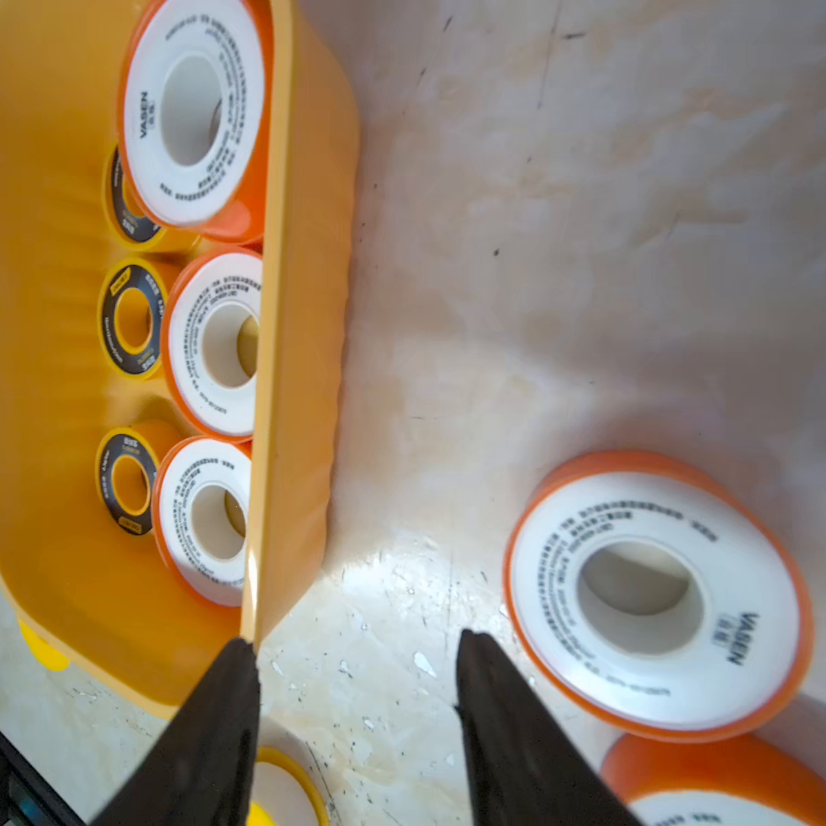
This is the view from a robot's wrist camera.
Prompt: If I wanted my jaws lined up with the shallow yellow-orange plastic storage box located at (109, 612), how far would I slide sideways? Reply in plain English.
Response: 0.111 m left, approximately.

Prompt: What is the forward (approach-axis) distance from the jaw tips to the shallow yellow-orange plastic storage box located at (109, 612)? Reply in plain English.
Response: About 0.080 m.

